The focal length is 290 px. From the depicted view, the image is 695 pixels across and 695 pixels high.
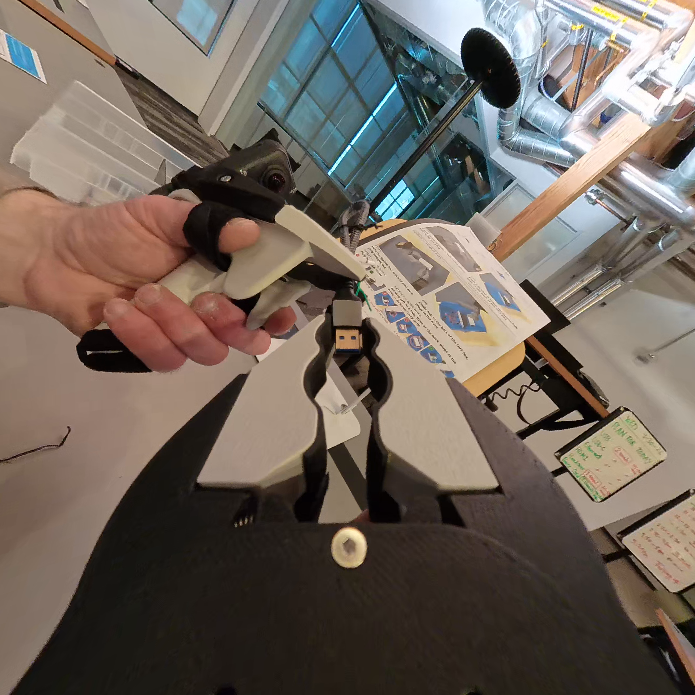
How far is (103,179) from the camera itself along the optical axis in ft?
1.31

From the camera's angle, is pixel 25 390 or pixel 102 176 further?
pixel 102 176

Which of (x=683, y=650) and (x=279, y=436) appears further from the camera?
(x=683, y=650)

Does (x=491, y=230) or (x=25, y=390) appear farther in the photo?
(x=491, y=230)

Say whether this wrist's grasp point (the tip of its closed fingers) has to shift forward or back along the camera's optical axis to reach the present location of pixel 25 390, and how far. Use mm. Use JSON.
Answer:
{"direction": "forward", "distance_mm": 92}

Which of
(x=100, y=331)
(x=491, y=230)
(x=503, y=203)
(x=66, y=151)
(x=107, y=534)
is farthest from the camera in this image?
(x=503, y=203)

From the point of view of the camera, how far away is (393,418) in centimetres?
7.9

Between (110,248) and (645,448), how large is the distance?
1.64 metres

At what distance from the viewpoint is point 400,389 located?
0.293ft

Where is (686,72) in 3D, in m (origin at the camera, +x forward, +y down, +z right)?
(1.497, -1.412, 1.742)

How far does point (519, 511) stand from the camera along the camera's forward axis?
59 mm

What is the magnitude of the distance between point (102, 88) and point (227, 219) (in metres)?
1.53

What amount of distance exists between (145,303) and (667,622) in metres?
2.83

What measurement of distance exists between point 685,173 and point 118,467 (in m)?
3.38

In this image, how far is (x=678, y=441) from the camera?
3.25 metres

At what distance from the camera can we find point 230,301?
0.566 feet

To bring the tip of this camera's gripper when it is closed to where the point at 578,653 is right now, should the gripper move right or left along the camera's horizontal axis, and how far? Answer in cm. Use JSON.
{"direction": "right", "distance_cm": 3.1}

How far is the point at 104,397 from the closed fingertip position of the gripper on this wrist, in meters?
0.28

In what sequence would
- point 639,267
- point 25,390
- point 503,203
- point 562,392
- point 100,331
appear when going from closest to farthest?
point 100,331, point 25,390, point 562,392, point 639,267, point 503,203

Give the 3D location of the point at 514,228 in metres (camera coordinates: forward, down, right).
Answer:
(2.388, -0.974, 1.371)

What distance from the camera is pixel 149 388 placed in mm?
322

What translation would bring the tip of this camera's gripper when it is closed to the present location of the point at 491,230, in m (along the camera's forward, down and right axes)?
(1.332, -0.581, 0.732)

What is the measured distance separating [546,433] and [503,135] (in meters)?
3.52

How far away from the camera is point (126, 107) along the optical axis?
111.9 cm

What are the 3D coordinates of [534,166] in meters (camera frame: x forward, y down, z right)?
(3.444, -2.136, 2.204)

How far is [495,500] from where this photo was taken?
0.201 feet

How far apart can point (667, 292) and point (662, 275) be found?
8.20 inches
